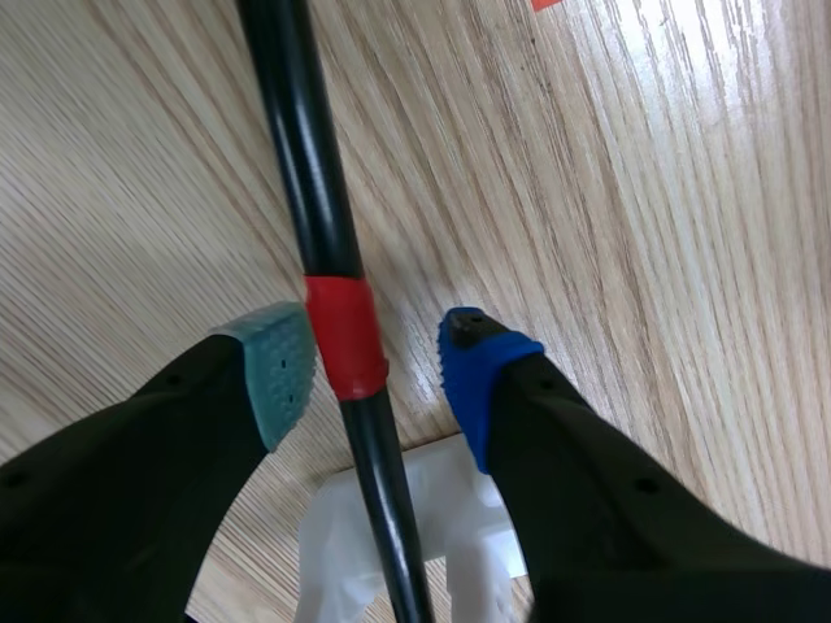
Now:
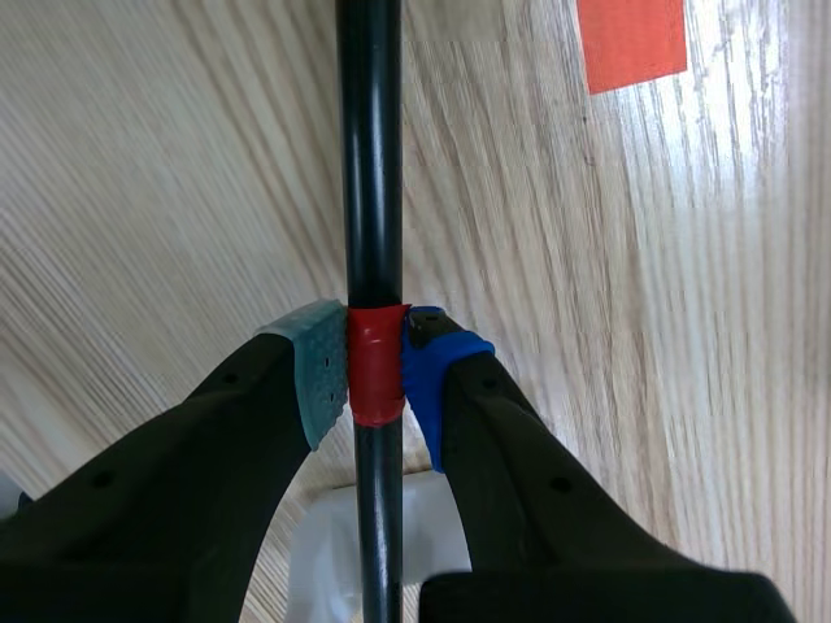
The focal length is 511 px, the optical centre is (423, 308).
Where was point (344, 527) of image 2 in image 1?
[351, 509]
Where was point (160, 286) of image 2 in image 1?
[123, 286]
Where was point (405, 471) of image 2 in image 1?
[405, 447]
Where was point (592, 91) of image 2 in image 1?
[537, 7]
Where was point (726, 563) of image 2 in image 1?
[763, 508]
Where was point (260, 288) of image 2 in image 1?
[223, 275]
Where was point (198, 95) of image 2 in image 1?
[117, 77]
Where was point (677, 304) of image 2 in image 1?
[668, 235]
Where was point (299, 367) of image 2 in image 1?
moved
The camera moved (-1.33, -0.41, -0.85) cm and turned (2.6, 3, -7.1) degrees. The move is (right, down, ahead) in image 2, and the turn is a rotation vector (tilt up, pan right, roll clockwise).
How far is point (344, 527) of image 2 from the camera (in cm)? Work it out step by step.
Same point in image 1: (351, 509)
Lens distortion: small
Corrected for the turn = (351, 509) rotated by (-2.6, -3, 7.1) degrees = (295, 526)
Shift in x = 295 − 344 = -49 px
Pixels from centre = 295 − 423 = -128 px
Depth = (focal length × move right − pixels from centre × move ahead) ÷ shift = (511 × (-1.33) − (-128) × (-0.85)) ÷ (-49) = (-679.63 − 108.8) ÷ (-49) = -788.43 ÷ (-49) = 16.1 cm
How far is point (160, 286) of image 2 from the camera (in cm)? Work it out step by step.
Same point in image 1: (123, 286)
Lens distortion: small
Corrected for the turn = (123, 286) rotated by (-2.6, -3, 7.1) degrees = (91, 269)
Shift in x = 91 − 160 = -69 px
Pixels from centre = 91 − 423 = -332 px
Depth = (focal length × move right − pixels from centre × move ahead) ÷ shift = (511 × (-1.33) − (-332) × (-0.85)) ÷ (-69) = (-679.63 − 282.2) ÷ (-69) = -961.83 ÷ (-69) = 13.9 cm
